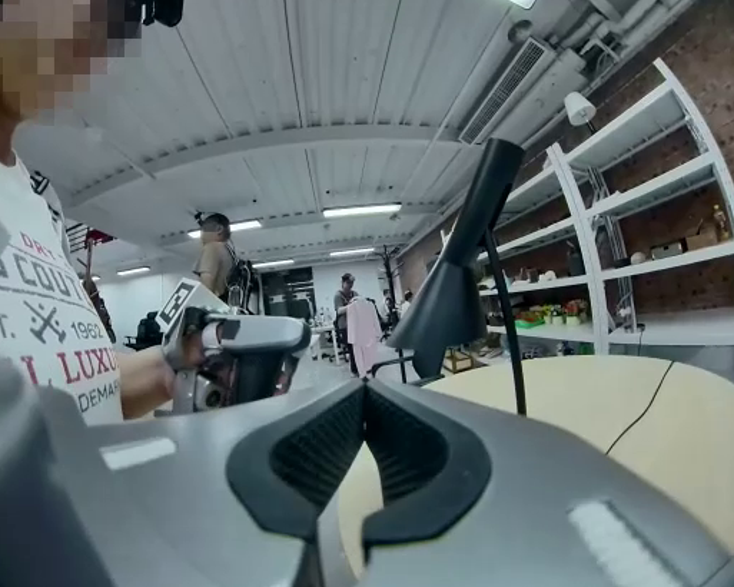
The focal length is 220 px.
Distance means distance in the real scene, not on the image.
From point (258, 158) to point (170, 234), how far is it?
9.526 feet

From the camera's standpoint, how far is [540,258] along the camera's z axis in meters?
2.000

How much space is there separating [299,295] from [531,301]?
4.210 meters

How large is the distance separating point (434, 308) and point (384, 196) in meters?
3.703

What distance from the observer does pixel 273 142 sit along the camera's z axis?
5.458ft

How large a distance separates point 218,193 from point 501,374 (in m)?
3.586

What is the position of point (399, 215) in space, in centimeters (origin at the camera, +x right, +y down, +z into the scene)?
(63.5, -149.0, 393.0)

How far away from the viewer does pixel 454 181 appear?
10.349ft

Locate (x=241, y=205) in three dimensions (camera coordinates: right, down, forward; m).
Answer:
(-1.988, -1.364, 2.930)

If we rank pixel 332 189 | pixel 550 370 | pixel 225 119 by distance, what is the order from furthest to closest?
pixel 332 189
pixel 225 119
pixel 550 370

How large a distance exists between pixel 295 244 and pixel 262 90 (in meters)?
3.437

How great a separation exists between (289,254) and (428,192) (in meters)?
3.105

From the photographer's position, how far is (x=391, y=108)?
161.0 cm

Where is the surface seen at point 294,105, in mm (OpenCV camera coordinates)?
(-642, -1641, 1436)

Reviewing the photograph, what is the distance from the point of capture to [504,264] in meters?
2.609

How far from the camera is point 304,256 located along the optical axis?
14.773 feet

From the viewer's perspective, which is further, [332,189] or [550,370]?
[332,189]

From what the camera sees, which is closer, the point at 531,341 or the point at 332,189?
the point at 531,341

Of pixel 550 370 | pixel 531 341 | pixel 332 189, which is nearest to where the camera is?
pixel 550 370

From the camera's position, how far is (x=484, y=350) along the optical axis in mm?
2651

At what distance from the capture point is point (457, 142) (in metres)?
1.919

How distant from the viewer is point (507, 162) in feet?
0.558

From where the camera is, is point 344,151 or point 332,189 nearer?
point 344,151
